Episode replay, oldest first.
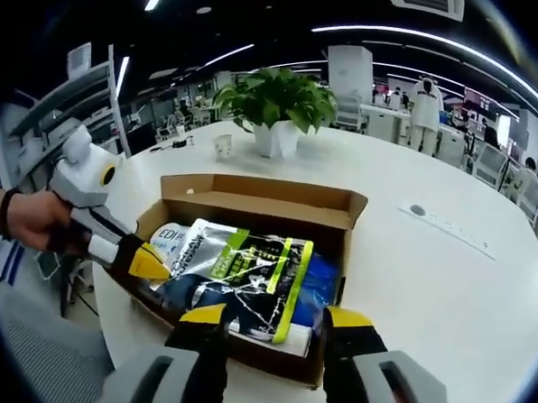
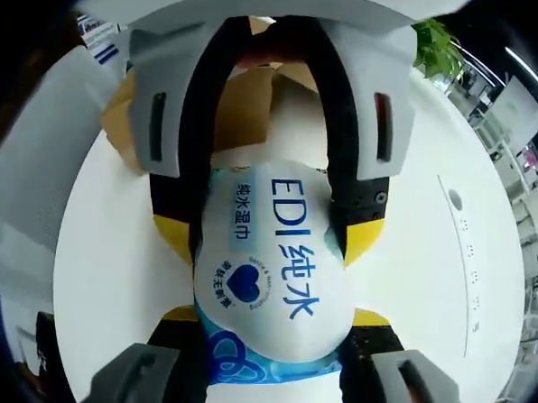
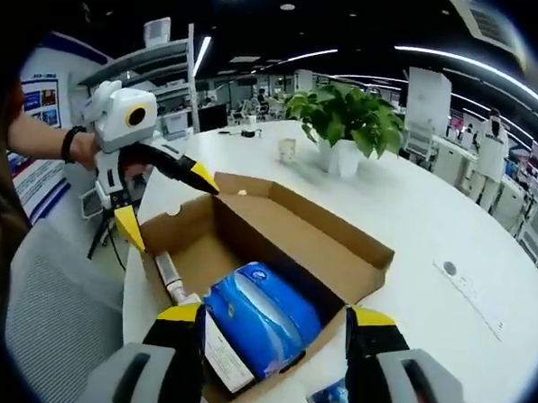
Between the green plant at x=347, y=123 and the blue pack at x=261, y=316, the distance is 19.9 inches.
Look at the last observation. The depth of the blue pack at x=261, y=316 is 6.7 inches.
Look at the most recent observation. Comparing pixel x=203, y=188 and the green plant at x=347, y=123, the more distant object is the green plant at x=347, y=123.
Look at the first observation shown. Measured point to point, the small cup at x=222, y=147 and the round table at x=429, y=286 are 26.7 inches apart.
